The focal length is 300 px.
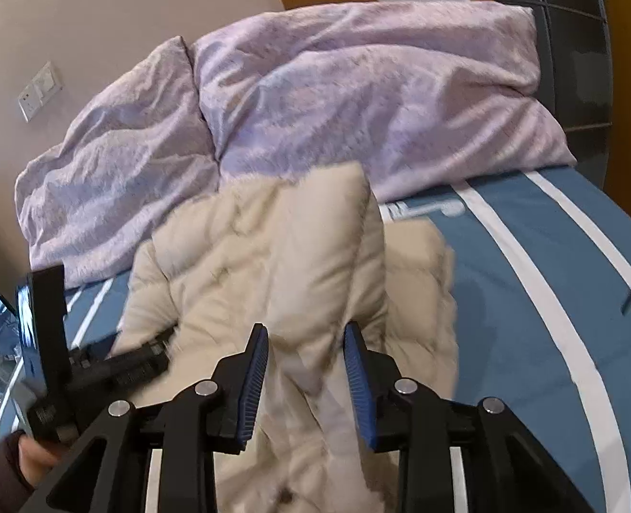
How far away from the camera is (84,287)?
0.53 m

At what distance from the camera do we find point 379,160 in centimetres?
38.8

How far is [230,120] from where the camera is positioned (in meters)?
0.39

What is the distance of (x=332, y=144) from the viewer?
0.38 metres

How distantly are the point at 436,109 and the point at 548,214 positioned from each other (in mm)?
200

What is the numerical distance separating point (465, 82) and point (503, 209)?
180 mm

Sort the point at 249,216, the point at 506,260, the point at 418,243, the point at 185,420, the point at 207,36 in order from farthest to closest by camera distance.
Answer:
1. the point at 207,36
2. the point at 506,260
3. the point at 249,216
4. the point at 418,243
5. the point at 185,420

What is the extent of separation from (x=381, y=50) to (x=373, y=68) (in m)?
0.03

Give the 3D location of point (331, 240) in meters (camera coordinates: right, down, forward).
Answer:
(0.006, -0.006, 0.117)

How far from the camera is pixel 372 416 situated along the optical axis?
0.06 meters

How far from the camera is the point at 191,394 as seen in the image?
0.215ft

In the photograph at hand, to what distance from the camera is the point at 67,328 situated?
43.1 centimetres

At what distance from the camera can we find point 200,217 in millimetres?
236

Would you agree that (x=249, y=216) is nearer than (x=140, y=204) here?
Yes

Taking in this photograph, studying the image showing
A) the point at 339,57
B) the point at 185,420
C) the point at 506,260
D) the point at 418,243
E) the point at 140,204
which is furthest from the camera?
the point at 140,204

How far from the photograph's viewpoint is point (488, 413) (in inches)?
2.26

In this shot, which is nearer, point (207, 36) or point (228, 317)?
point (228, 317)

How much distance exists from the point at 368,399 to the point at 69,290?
799 millimetres

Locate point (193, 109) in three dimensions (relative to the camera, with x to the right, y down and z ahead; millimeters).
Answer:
(-203, -249, 425)

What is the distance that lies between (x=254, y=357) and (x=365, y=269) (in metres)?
0.06

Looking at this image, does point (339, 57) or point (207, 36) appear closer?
point (339, 57)

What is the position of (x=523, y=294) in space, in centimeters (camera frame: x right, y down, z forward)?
(20.0, 3.6, 23.1)

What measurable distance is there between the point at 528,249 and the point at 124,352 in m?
0.39
